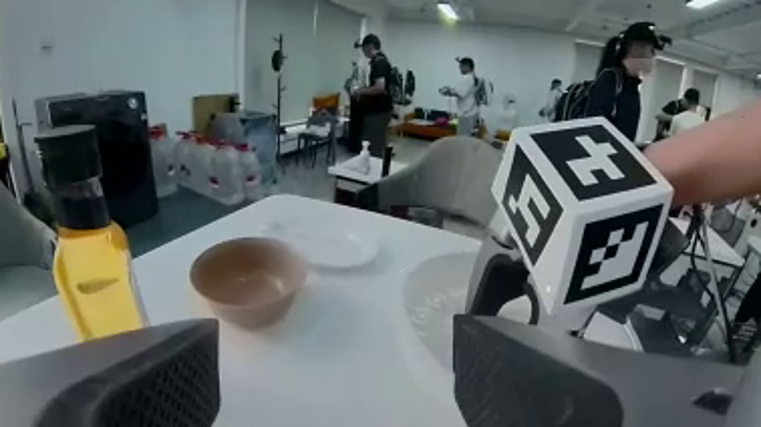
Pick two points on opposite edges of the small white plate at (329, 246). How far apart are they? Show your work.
Physical size ≈ 17.6 cm
Opposite edges: (269, 235), (375, 256)
Apparent size = √((375 − 269)² + (256 − 235)²) = 108 px
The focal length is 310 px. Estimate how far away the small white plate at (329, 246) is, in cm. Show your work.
Depth = focal length × physical size / apparent size = 310 × 17.6 / 108 = 50.5 cm
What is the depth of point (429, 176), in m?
1.24
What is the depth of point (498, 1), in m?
4.96
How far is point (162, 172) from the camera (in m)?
2.45
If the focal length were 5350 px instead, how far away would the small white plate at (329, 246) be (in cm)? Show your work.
Depth = focal length × physical size / apparent size = 5350 × 17.6 / 108 = 871.9 cm
